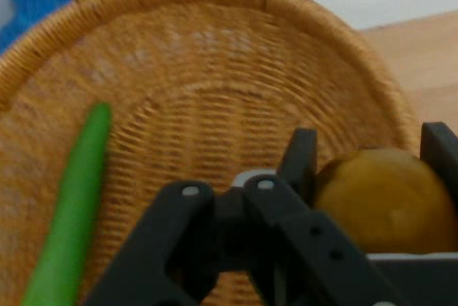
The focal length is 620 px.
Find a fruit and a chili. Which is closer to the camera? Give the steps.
Fruit: at (387, 203), depth ~ 15.7 cm
Chili: at (68, 231), depth ~ 35.2 cm
Compare the depths: 15.7 < 35.2
Closer to the camera: fruit
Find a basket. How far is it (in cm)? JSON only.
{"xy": [195, 96], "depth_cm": 38.7}
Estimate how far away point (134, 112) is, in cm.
39.3
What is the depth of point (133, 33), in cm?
37.1
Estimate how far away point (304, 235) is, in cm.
11.6
